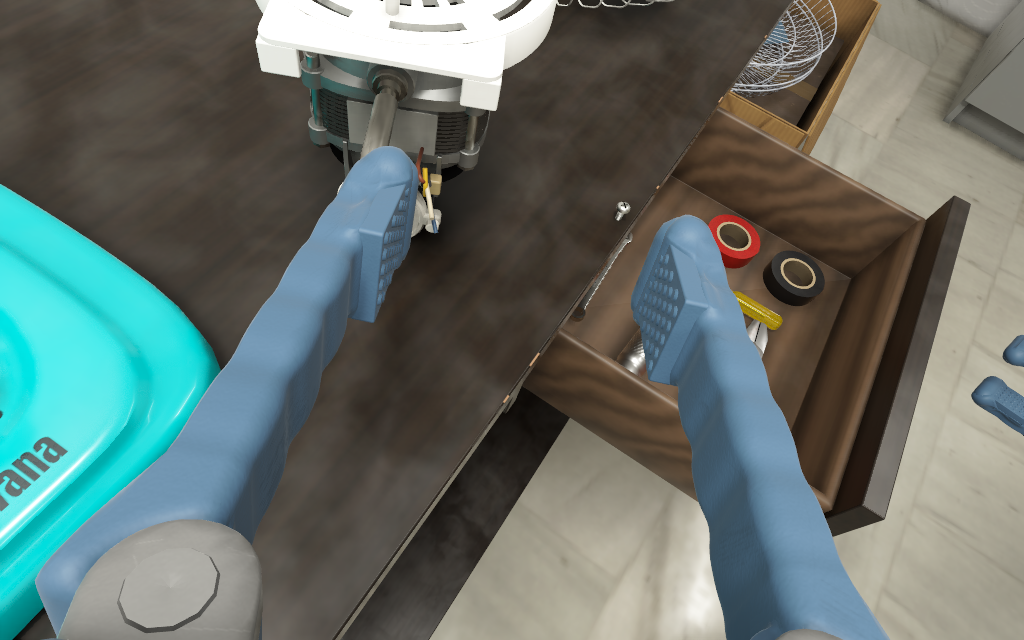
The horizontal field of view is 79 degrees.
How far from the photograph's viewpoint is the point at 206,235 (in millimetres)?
295

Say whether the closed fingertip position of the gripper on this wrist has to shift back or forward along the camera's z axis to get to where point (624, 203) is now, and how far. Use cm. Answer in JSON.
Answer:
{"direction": "forward", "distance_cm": 15.9}

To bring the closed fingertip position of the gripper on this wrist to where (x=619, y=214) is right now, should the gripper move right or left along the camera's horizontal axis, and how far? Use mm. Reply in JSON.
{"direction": "right", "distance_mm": 53}

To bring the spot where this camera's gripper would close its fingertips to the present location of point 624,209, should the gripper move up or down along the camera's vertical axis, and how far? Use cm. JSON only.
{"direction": "up", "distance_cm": 3.6}

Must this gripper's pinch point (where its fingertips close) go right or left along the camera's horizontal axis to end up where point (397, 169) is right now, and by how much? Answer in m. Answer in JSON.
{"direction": "left", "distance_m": 0.034}

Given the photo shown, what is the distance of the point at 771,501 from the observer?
99mm

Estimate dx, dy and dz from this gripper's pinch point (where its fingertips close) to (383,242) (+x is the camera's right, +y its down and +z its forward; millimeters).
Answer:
(-33, 6, -38)

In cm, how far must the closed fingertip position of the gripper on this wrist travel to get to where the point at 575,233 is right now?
16.2

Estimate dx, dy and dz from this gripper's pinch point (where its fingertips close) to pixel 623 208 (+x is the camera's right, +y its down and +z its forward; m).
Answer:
(0.054, -0.036, 0.157)

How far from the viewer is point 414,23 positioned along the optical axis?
0.198 metres

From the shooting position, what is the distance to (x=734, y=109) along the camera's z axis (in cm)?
102.8

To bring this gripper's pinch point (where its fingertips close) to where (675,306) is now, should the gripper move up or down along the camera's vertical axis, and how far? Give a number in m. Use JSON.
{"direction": "down", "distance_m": 0.020}

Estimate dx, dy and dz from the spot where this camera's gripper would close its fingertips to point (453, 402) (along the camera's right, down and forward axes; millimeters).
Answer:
(-31, 59, 98)

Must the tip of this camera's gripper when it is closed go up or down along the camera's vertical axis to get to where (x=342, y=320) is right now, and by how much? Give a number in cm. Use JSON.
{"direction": "down", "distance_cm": 2.3}

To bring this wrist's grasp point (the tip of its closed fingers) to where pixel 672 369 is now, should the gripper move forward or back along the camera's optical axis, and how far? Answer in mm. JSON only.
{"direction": "back", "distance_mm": 23}

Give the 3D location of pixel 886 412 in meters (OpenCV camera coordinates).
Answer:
(0.284, 0.070, 0.474)

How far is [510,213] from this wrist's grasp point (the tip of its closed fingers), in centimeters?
16.1
